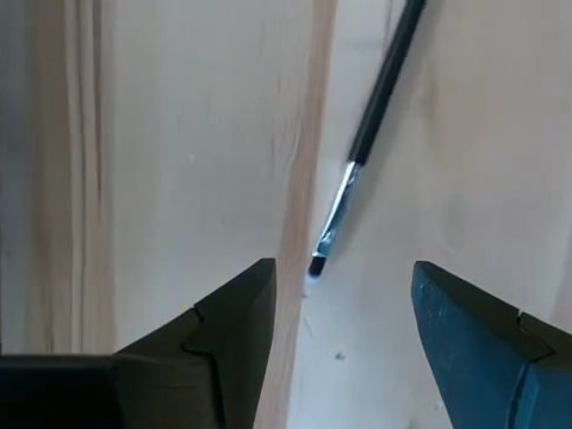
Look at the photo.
**Question:** Would the thin dark-handled paintbrush remain out ahead of the end effector after it moves 1 cm forward? (Y/N)
**Answer:** Y.

**Question:** What lateral and vertical jog brings the TCP onto the line toward the thin dark-handled paintbrush?
**Answer:** The move is 0.8 cm to the right and 4.7 cm up.

